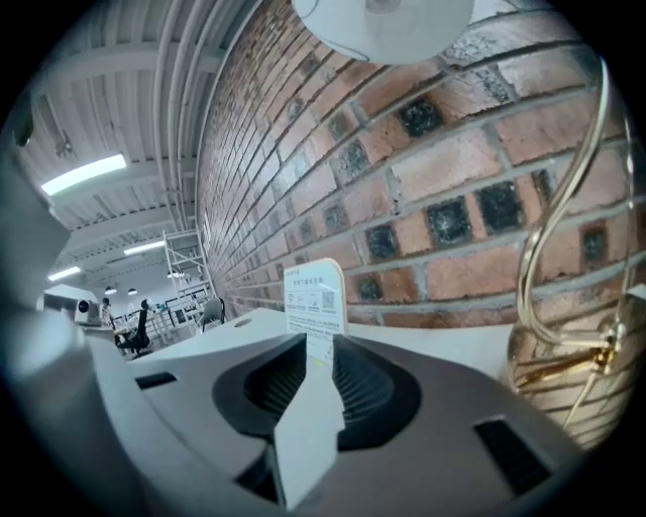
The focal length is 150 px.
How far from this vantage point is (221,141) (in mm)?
600

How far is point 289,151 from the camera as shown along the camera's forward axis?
272 mm

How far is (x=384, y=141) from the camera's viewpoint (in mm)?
153

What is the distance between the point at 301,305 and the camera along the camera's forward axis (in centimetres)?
19.4

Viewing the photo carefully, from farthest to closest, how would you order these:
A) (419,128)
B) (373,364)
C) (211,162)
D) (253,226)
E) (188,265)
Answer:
(188,265) > (211,162) > (253,226) > (419,128) > (373,364)

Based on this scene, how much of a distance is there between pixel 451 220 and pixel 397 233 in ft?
0.210

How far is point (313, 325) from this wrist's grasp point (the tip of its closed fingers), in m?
0.075

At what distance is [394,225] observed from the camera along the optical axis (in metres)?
0.176

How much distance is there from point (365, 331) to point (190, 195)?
154.86 inches

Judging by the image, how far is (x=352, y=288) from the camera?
0.246 metres

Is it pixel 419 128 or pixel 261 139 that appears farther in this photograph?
pixel 261 139

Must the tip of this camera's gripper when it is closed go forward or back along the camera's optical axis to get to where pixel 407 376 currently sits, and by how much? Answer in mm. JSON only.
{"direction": "back", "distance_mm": 54}

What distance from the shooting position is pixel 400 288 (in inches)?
7.39

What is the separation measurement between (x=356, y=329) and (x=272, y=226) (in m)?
0.312

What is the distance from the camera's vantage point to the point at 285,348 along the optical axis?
8.2 centimetres

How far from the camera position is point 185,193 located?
7.722ft

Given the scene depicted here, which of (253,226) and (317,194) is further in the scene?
(253,226)

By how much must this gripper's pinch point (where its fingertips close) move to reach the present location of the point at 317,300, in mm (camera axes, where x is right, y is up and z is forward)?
(3, 3, 67)

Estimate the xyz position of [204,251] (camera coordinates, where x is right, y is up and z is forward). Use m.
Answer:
(-1.975, 0.090, 2.233)

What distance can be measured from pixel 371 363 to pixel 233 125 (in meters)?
0.802

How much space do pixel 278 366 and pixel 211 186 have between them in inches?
49.70

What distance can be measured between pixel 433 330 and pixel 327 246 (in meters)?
0.201

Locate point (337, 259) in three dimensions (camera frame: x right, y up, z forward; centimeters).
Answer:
(2.8, -0.3, 25.4)

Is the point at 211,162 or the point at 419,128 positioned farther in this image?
the point at 211,162

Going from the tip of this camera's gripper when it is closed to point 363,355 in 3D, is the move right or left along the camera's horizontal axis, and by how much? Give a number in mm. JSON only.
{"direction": "right", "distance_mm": 31}

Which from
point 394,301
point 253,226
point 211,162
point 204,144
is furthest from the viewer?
point 204,144

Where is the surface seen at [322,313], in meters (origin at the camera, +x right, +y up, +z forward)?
(0.002, -0.064, 0.167)
